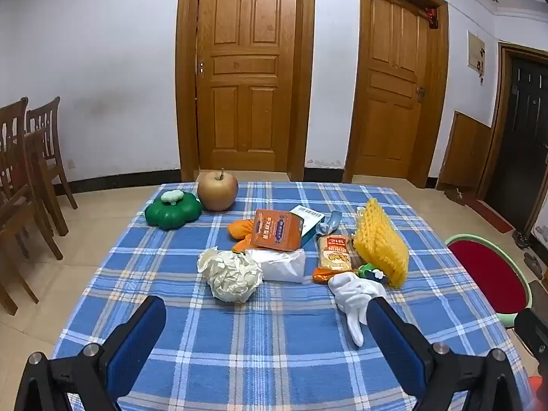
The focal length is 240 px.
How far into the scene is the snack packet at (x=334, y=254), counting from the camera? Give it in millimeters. 282
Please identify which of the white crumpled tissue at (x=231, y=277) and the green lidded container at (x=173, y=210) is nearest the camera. white crumpled tissue
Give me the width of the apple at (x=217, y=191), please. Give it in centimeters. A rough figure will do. 7
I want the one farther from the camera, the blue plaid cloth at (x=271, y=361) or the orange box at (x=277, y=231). orange box
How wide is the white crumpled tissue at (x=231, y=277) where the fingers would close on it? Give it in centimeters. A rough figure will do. 7
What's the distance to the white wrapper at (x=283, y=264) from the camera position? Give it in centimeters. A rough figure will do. 26
